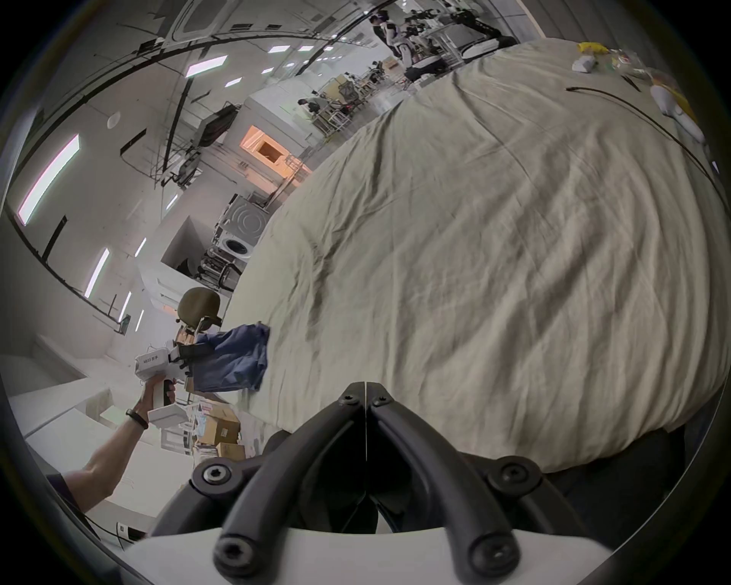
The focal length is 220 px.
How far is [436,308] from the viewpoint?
209mm

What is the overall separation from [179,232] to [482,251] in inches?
322.10

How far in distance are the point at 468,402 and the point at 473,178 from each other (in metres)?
0.27

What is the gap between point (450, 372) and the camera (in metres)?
0.17

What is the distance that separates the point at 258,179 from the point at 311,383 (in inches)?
326.48

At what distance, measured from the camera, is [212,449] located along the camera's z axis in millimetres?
1117

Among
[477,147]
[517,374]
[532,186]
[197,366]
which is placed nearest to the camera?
[517,374]

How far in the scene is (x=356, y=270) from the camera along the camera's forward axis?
32.8 cm

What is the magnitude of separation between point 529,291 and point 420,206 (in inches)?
7.75

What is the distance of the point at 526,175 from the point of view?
0.606 feet

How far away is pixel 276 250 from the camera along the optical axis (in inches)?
29.16

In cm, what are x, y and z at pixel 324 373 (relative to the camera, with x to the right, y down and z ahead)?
(-5.6, 11.1, 28.0)

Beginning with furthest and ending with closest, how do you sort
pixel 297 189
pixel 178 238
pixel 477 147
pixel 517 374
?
pixel 178 238 > pixel 297 189 > pixel 477 147 > pixel 517 374

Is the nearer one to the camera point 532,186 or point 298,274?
point 532,186

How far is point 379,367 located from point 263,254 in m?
0.86

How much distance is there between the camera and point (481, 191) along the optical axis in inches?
8.86

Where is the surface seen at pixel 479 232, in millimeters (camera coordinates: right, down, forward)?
(123, -65, 207)

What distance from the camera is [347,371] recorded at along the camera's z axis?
253mm

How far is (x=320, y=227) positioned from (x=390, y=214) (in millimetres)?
237

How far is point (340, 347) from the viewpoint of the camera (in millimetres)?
280

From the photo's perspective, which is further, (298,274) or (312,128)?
(312,128)

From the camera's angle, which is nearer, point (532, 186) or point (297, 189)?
point (532, 186)

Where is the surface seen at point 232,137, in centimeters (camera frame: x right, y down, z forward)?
(-466.6, -540.4, 528.9)
